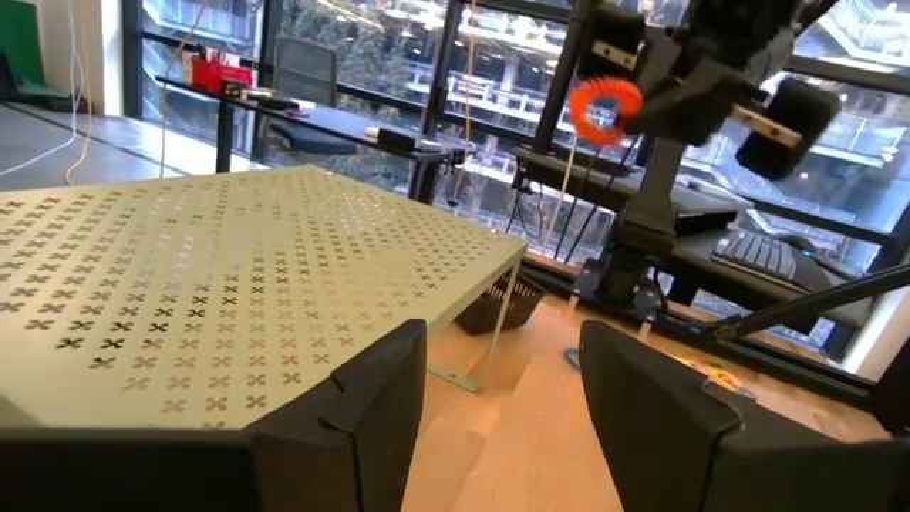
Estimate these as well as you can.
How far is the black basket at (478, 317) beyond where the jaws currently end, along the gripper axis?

about 38.4 centimetres

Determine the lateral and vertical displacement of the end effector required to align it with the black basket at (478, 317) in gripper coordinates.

right 1.1 centimetres, down 19.0 centimetres

